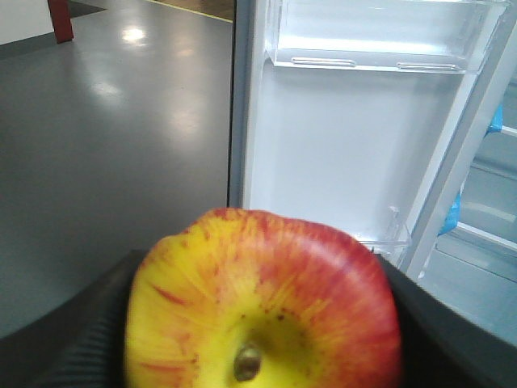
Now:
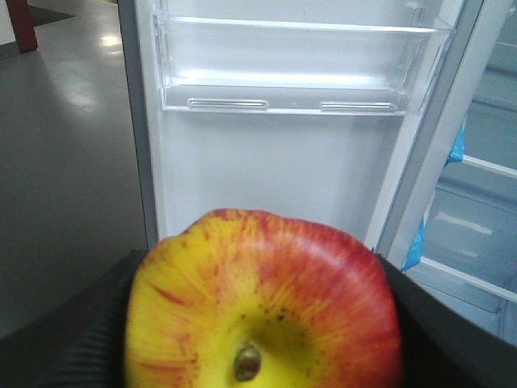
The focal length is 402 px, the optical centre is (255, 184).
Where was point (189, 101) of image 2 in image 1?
[292, 59]
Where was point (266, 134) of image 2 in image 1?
[341, 95]
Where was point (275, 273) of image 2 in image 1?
moved
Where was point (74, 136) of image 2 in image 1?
[112, 121]
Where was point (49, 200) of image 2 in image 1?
[93, 179]
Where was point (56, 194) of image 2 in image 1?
[99, 174]
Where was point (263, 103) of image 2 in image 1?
[352, 62]
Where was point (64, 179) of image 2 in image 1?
[105, 160]
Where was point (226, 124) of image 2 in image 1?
[309, 85]
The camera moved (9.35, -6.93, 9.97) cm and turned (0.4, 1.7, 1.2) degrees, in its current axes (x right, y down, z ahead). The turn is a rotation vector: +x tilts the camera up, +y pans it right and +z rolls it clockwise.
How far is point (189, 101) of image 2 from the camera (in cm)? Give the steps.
Same point in image 1: (292, 59)
Lens distortion: small
Without the rotation = (292, 59) rotated by (-0.4, -1.7, -1.2) degrees = (277, 62)
Shift in x = 277 − 189 = 88 px
Pixels from centre = 277 − 255 = 22 px
Depth = (focal length × move right − pixels from centre × move ahead) ÷ shift = (402 × 9.35 − 22 × 9.97) ÷ 88 = (3758.7 − 219.34) ÷ 88 = 3539.36 ÷ 88 = 40.2 cm
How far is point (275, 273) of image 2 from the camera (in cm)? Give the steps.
Same point in image 1: it moved, so can't triangulate
Estimated depth ≈ 8.7 cm
